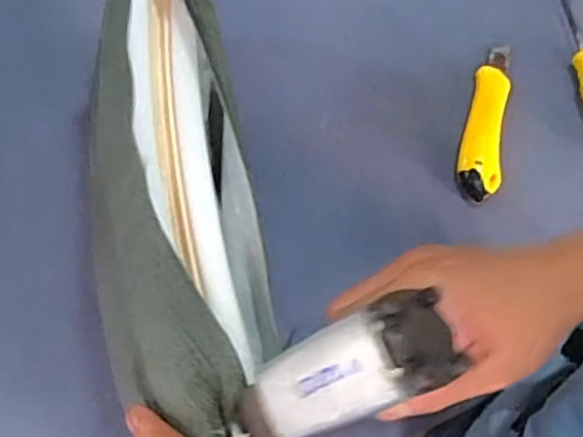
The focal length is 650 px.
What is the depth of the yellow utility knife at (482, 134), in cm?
62.0
